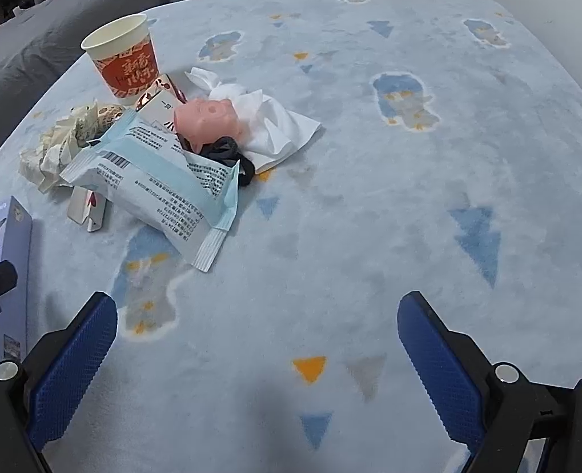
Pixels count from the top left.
### Along the optical axis, what's the offset from point (208, 225) to point (434, 134)?
About 38 mm.

### Along the optical axis, what's the offset from point (210, 285) to point (200, 1)?
About 306 mm.

### Along the optical axis, what's the offset from point (169, 108) to point (260, 44)?
About 111 mm.

